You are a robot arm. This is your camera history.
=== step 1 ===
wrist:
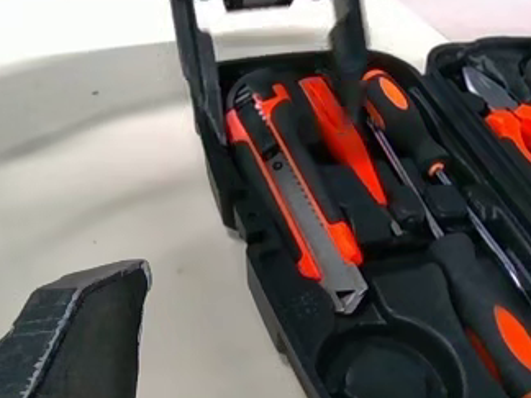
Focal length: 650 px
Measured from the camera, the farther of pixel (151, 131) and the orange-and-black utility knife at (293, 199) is pixel (151, 131).
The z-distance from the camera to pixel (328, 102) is 35.3 cm.
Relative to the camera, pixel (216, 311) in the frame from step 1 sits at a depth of 29.2 cm.
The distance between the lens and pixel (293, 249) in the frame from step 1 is 28.9 cm.
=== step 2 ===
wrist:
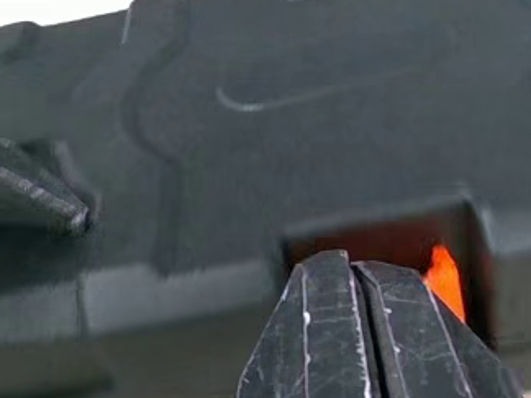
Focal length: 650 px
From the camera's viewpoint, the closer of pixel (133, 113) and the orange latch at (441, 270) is the orange latch at (441, 270).
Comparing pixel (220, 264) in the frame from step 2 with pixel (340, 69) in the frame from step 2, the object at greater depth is pixel (340, 69) in the frame from step 2.
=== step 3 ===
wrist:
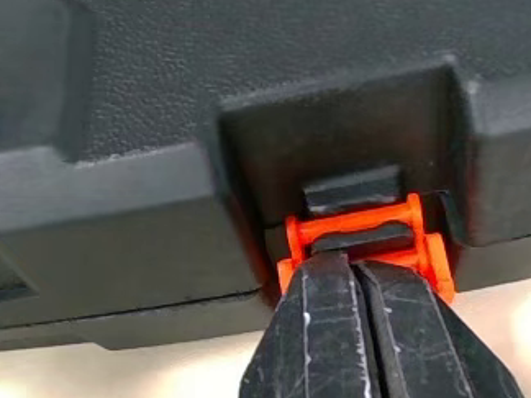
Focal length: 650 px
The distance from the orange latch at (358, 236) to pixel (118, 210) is 3.8 cm.
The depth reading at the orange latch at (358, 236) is 10.7 cm.
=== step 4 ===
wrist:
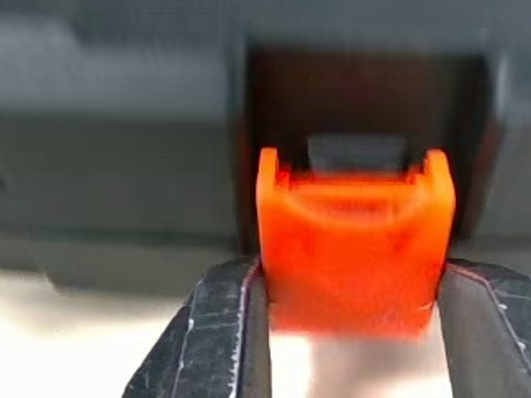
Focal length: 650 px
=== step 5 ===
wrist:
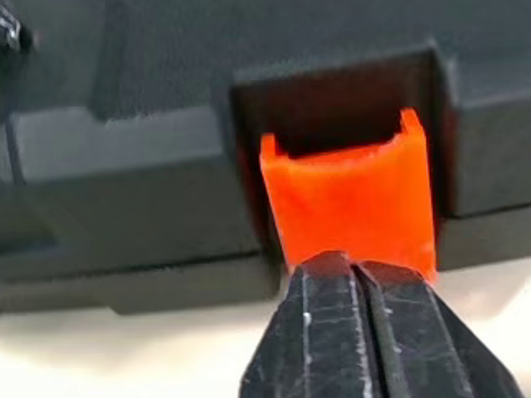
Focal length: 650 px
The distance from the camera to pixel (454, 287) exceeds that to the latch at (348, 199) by 4.5 cm.
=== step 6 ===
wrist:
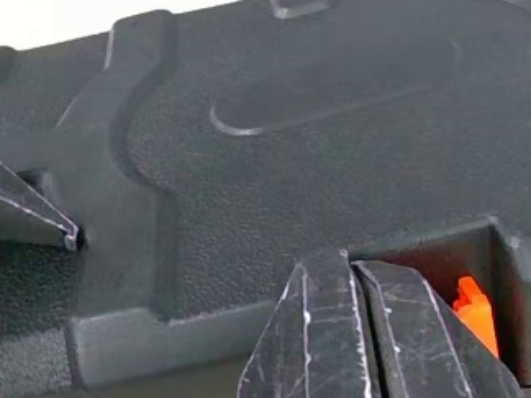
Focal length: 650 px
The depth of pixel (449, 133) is 13.2 cm.
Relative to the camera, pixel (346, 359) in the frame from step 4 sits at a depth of 13.2 cm.
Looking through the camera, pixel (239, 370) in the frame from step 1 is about 27.1 cm away.
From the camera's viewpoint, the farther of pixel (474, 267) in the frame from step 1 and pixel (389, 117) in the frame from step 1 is pixel (389, 117) in the frame from step 1.
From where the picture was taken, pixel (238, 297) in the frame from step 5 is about 14.9 cm away.
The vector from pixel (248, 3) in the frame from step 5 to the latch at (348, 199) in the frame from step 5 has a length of 4.6 cm.
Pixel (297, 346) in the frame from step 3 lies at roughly 7.2 cm from the camera.
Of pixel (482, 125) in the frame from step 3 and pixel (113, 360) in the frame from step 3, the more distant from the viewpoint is pixel (113, 360) in the frame from step 3.
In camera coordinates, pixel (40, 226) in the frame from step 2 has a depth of 14.2 cm.
